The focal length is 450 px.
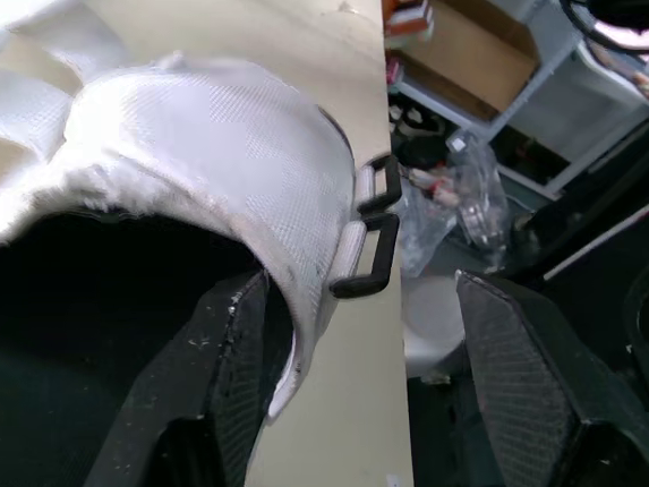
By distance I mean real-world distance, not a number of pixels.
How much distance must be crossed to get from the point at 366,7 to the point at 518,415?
0.433 meters

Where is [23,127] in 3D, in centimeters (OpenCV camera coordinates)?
(-10.6, -4.1, 15.3)

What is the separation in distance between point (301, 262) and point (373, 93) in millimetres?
262

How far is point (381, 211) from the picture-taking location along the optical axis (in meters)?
0.135

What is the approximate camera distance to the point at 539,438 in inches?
2.54

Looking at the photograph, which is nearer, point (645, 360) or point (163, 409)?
point (163, 409)

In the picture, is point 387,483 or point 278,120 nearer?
point 278,120

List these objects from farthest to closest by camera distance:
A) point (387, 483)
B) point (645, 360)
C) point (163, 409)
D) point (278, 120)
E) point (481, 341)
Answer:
1. point (645, 360)
2. point (387, 483)
3. point (278, 120)
4. point (481, 341)
5. point (163, 409)

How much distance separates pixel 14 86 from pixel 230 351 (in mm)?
166

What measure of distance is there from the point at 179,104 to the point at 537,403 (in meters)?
0.096

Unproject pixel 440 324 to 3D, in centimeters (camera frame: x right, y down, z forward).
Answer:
(10.1, 7.1, 38.4)

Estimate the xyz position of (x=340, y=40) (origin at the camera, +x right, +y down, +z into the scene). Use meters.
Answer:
(0.013, -0.164, 0.356)

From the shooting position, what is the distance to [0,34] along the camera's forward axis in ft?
0.593

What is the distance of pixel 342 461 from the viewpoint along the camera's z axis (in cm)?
15.3

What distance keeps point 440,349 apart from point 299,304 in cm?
30.0

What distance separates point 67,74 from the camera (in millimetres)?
191

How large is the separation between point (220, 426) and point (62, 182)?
0.067 metres

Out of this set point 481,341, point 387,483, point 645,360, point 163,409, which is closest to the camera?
point 163,409

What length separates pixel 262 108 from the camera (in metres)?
0.124

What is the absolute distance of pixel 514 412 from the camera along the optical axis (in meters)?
0.072

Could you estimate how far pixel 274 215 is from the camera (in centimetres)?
9.7

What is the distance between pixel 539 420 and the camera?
2.56 inches

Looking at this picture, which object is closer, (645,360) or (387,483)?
(387,483)
